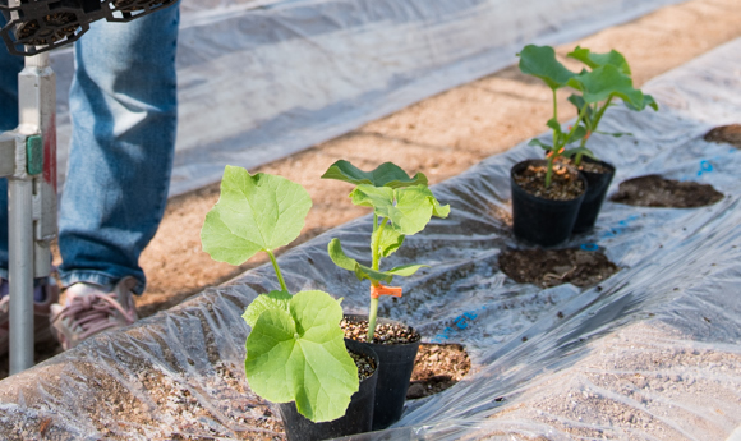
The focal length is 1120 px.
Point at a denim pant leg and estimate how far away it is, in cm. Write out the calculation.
Pixel: (118, 148)
Opposite edges: (100, 284), (141, 18)
Span in pixels = √((141 - 100)² + (284 - 18)²) = 269 px
True span ≈ 35.2 cm
Depth = focal length × true span / span in pixels = 1120 × 35.2 / 269 = 146.6 cm
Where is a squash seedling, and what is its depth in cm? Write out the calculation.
Pixel: (280, 315)
Opposite edges: (234, 166), (323, 419)
Span in pixels = √((323 - 234)² + (419 - 166)²) = 268 px
True span ≈ 26.2 cm
Depth = focal length × true span / span in pixels = 1120 × 26.2 / 268 = 109.5 cm
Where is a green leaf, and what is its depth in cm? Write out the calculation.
Pixel: (303, 357)
Opposite edges: (289, 303), (326, 419)
Span in pixels = √((326 - 289)² + (419 - 303)²) = 122 px
True span ≈ 11.8 cm
Depth = focal length × true span / span in pixels = 1120 × 11.8 / 122 = 108.3 cm
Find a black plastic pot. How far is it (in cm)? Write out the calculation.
Pixel: (390, 376)
Opposite edges: (389, 320), (391, 423)
Span in pixels = √((391 - 389)² + (423 - 320)²) = 103 px
True span ≈ 11.6 cm
Depth = focal length × true span / span in pixels = 1120 × 11.6 / 103 = 126.1 cm
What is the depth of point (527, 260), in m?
1.691
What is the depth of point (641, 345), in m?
1.287
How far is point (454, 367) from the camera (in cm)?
140.3
